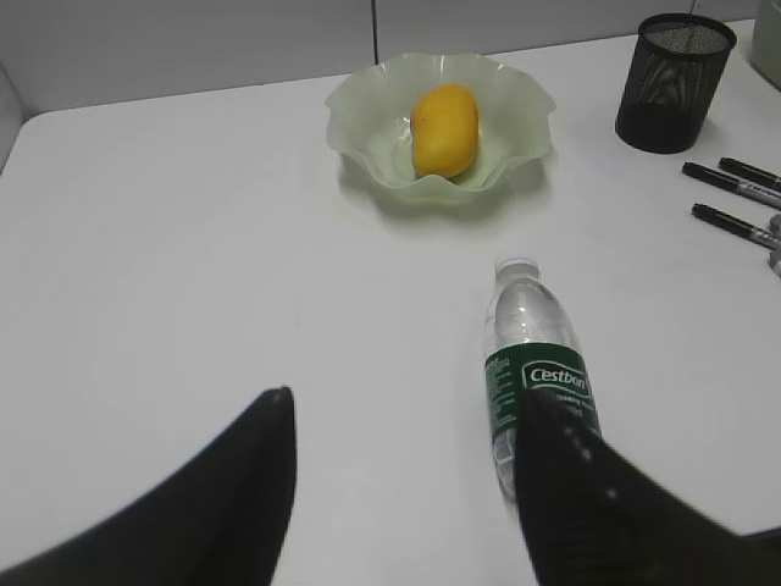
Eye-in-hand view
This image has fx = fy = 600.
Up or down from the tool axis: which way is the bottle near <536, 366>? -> Shift down.
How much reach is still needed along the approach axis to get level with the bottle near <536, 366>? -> Estimated 8.2 inches.
